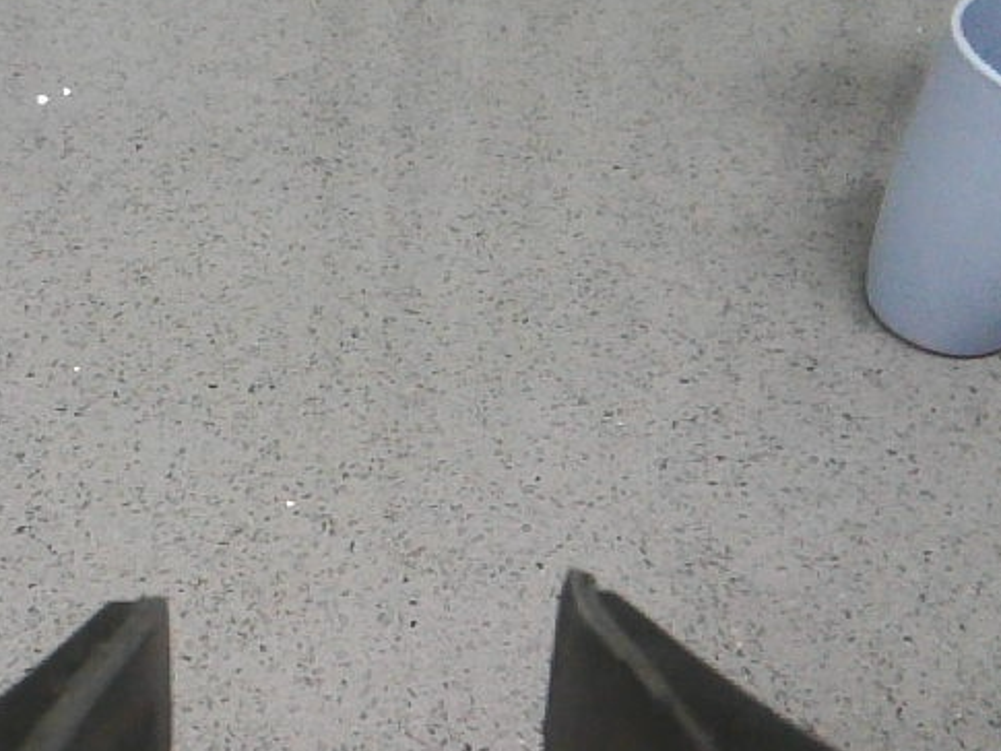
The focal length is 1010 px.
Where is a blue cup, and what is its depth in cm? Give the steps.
Pixel: (950, 190)
Edge pixels: (941, 42), (941, 353)
Size in the image = 353 - 42 = 311 px
Actual size ≈ 10.6 cm
Depth = focal length · actual size / size in the image = 1010 · 10.6 / 311 = 34.4 cm
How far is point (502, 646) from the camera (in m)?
0.293
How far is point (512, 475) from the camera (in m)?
0.330
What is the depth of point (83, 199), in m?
0.418
